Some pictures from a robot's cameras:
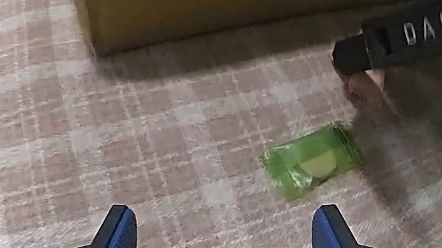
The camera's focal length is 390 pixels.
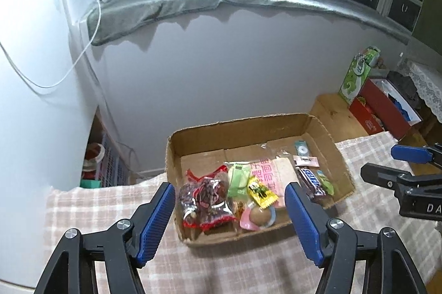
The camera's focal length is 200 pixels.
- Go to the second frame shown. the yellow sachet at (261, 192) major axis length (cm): 4.4
